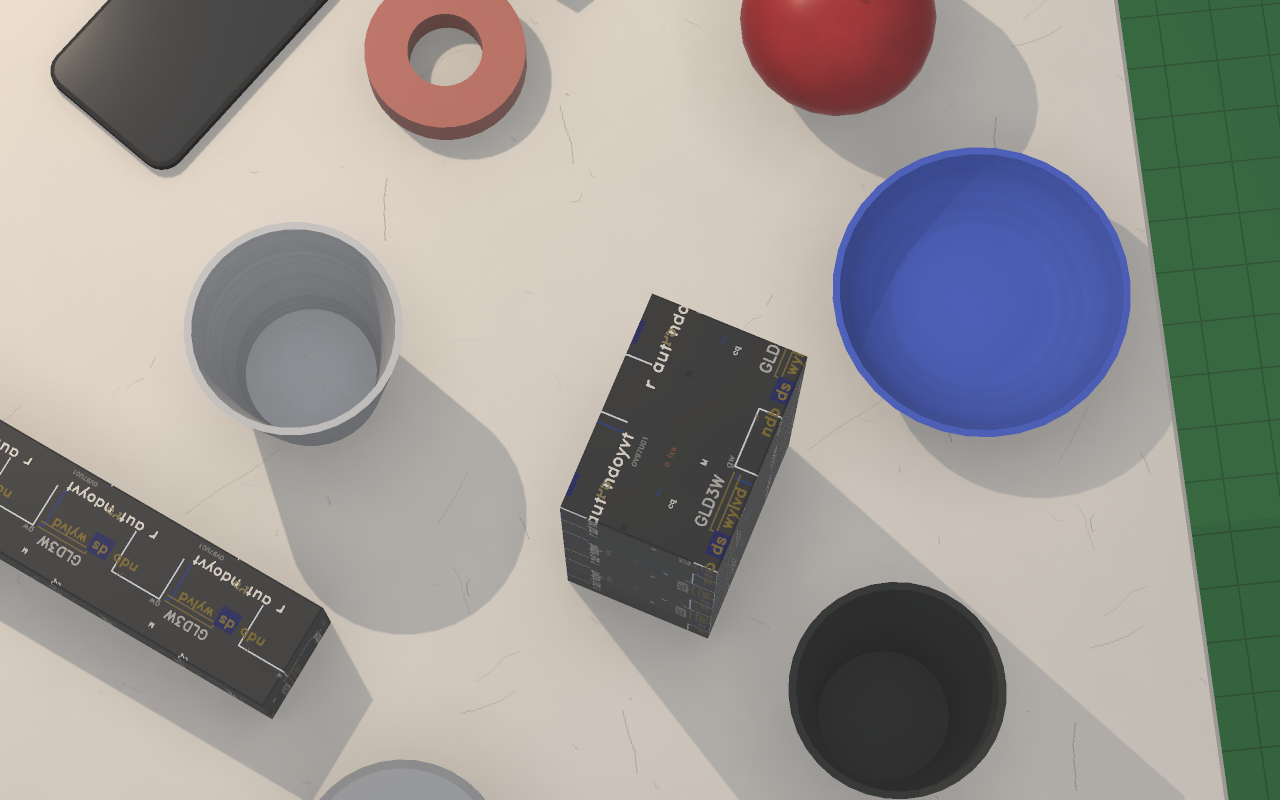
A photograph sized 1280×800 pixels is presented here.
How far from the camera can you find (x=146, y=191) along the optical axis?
5.042 feet

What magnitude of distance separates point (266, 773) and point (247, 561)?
0.089 m

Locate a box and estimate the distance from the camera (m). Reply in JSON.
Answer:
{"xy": [680, 465], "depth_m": 1.340}

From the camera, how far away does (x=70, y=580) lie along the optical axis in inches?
57.51

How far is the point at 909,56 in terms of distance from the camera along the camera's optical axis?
4.893 feet

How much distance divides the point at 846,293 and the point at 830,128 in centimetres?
8.2

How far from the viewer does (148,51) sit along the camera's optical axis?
1.541 meters

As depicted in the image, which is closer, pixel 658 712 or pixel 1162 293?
pixel 658 712

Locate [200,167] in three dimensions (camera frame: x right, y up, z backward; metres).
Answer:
(-0.188, 0.099, -1.539)

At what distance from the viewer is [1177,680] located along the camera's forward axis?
1494 mm

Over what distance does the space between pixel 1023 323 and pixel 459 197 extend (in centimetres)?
24.5

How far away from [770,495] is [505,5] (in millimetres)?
237

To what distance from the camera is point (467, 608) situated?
1499 millimetres

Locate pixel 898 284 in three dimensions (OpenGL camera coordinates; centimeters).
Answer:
(10.9, 4.9, -152.4)

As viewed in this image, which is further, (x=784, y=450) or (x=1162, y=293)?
(x=1162, y=293)

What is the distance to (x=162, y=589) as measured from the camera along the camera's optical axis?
1460 millimetres

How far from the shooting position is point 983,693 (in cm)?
143.1
